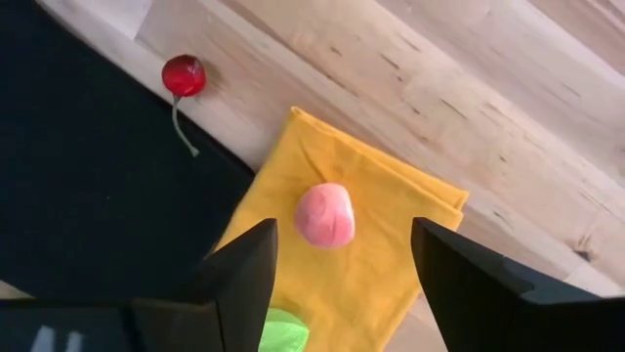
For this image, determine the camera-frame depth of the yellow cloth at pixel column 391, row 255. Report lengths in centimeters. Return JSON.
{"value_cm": 18.5}
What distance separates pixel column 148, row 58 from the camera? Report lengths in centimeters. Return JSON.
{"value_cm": 17.6}
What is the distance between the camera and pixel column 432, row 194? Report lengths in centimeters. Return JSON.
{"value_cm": 17.4}
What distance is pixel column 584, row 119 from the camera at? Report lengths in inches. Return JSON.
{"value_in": 6.8}
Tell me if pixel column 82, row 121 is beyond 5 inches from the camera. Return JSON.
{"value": true}
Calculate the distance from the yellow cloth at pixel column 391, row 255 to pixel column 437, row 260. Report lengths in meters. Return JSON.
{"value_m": 0.102}
